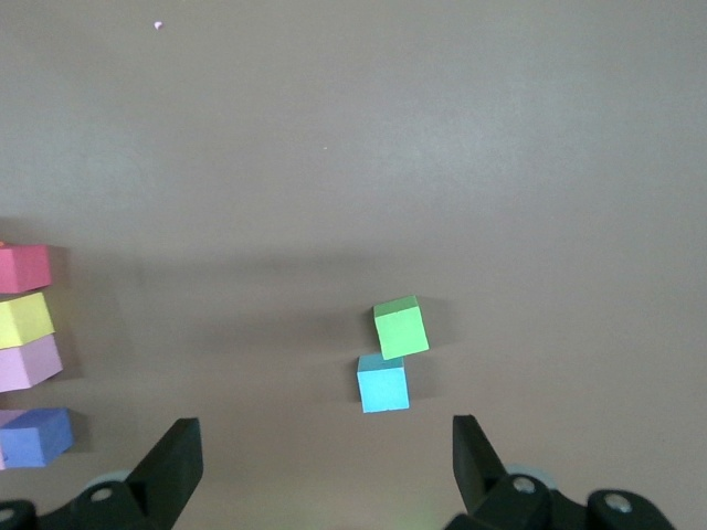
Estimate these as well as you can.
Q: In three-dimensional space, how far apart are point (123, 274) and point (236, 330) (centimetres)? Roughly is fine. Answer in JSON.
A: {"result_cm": 18}
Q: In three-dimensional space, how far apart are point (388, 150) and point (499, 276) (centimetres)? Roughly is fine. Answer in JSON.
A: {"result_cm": 23}
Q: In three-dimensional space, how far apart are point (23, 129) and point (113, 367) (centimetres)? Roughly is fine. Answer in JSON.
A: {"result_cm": 36}
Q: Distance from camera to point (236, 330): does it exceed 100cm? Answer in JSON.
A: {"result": false}
